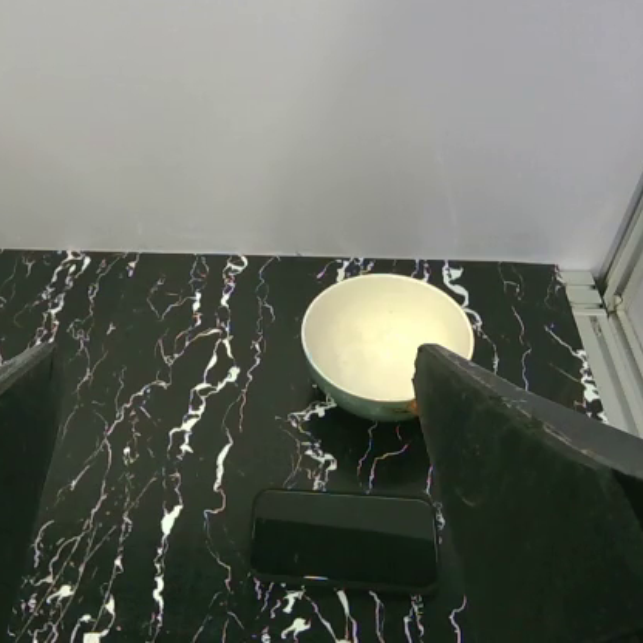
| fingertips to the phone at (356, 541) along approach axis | 7.1 cm |
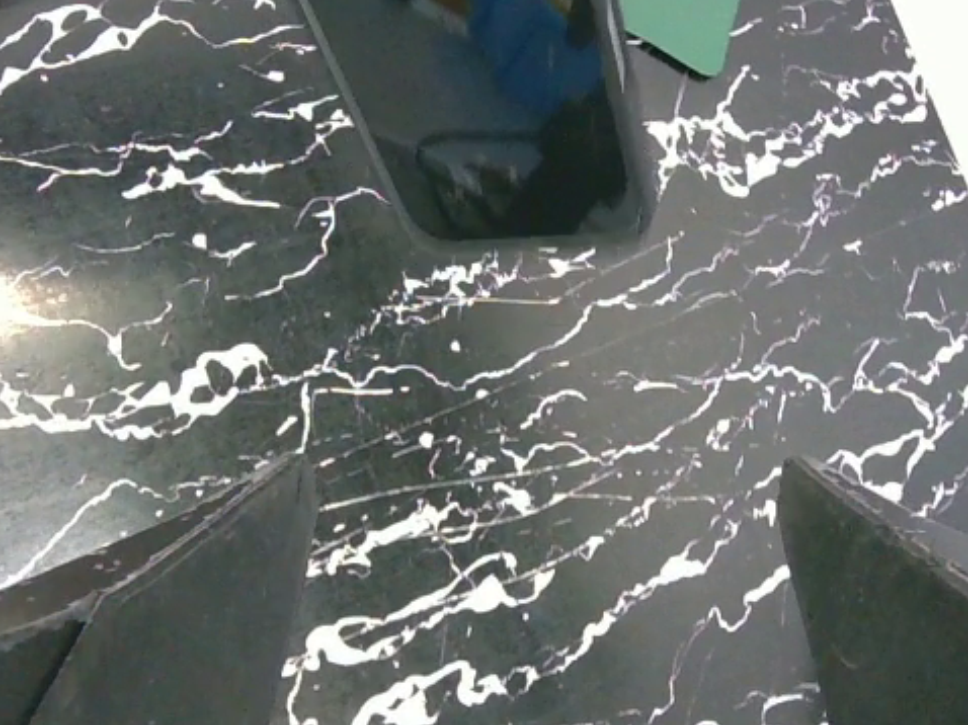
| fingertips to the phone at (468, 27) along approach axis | 9.0 cm |
